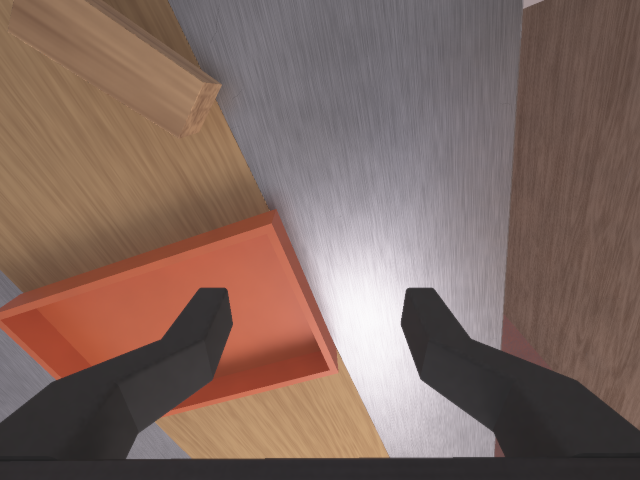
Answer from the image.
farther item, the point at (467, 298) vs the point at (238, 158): the point at (467, 298)
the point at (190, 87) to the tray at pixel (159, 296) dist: 156 millimeters
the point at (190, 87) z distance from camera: 140 millimeters
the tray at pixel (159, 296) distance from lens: 225 millimeters
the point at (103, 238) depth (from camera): 207 millimeters
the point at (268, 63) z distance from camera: 163 millimeters
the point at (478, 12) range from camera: 155 millimeters
